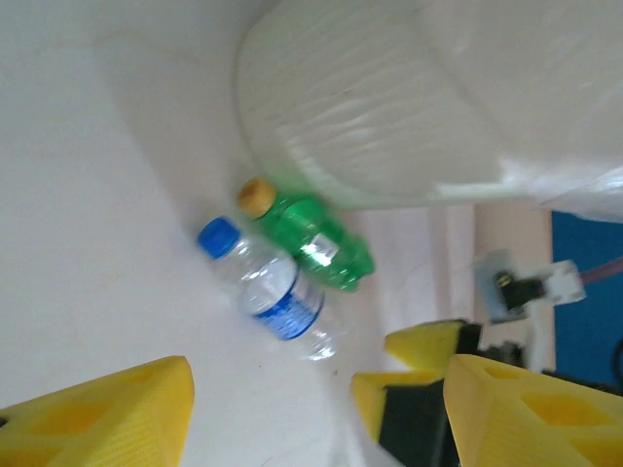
Operator: Should someone push the yellow cap at pixel column 256, row 195 leftward, as the camera sees it, to bring it within the gripper's reach?
Robot: No
Operator: Gripper yanks the yellow cap at pixel column 256, row 195 sideways, camera view: which way does it go, right or left?
Robot: Right
